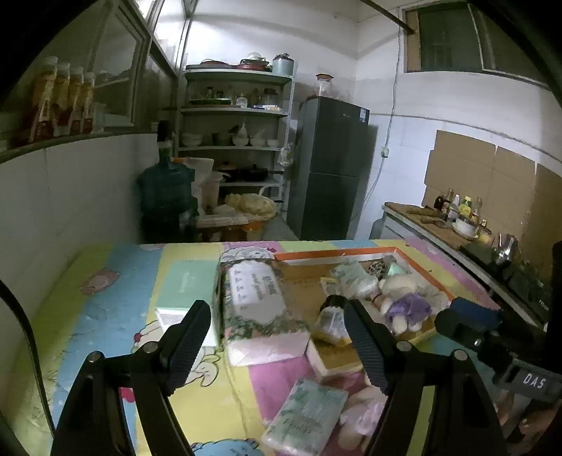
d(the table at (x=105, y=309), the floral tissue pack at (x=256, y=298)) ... 23.8 centimetres
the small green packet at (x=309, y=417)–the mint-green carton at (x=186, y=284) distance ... 18.5 centimetres
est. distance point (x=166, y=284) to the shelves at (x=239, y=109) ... 180.1 centimetres
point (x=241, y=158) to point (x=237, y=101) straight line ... 58.7 centimetres
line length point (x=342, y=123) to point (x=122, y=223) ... 180.6 centimetres
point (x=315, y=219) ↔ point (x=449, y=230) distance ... 131.5 centimetres
